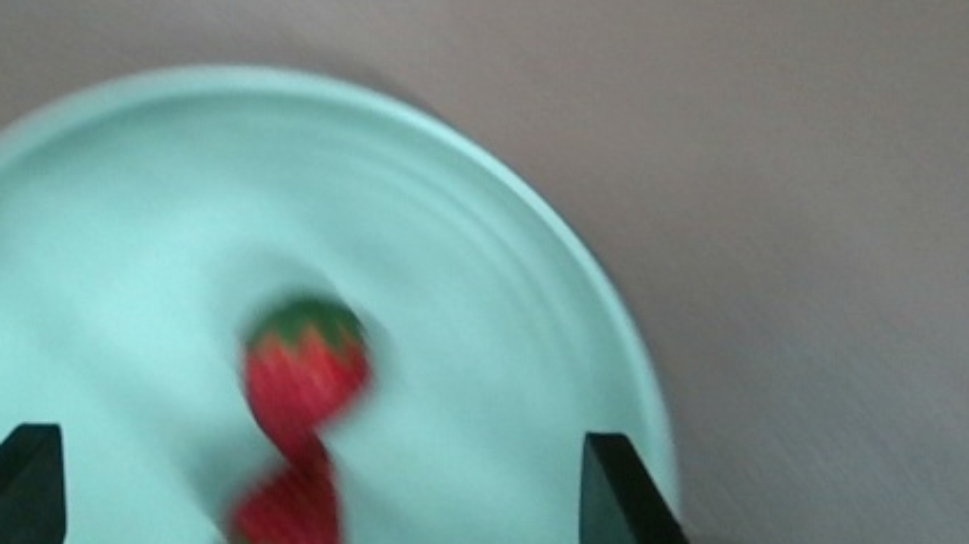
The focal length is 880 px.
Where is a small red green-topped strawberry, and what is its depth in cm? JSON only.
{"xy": [305, 366], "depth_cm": 21.6}
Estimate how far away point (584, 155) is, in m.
0.223
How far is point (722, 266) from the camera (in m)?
0.222
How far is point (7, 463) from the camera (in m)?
0.133
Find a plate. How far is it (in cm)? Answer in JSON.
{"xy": [78, 284], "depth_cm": 22.6}
